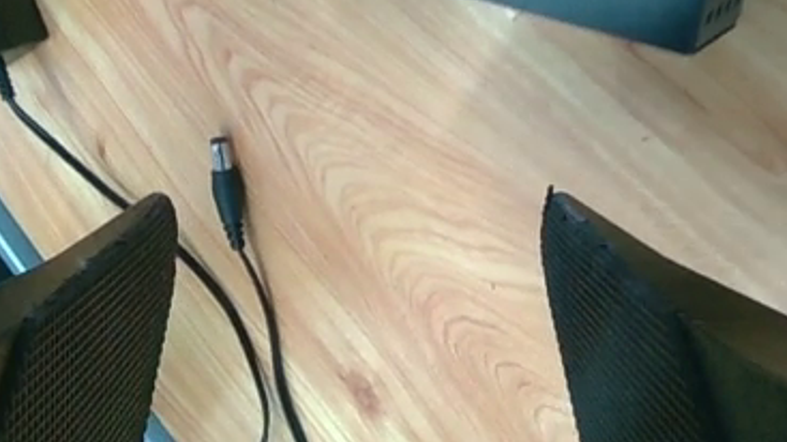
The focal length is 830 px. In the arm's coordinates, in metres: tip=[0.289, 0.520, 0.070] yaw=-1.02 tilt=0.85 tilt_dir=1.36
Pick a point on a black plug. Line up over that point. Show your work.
Black plug: pixel (230, 194)
Where the gripper would land: (507, 133)
Gap right in the image ≈ -0.090 m
Gap up in the image ≈ -0.040 m
Image right, in the arm's axes = (cos(yaw), sin(yaw)) = (cos(-1.02), sin(-1.02)) = (0.523, -0.852)
Image up, in the arm's axes = (-sin(yaw), cos(yaw)) = (0.852, 0.523)
Move = gap right × image right + gap up × image up = -0.090 × (0.523, -0.852) + (-0.040) × (0.852, 0.523) = (-0.081, 0.056) m
New position = tip + move = (0.289, 0.520) + (-0.081, 0.056) = (0.208, 0.576) m
Distance to move = √((-0.081)² + 0.056²) = 0.098 m
Lined up to begin with (within 0.02 m)? 0.098 ≥ 0.02, so no
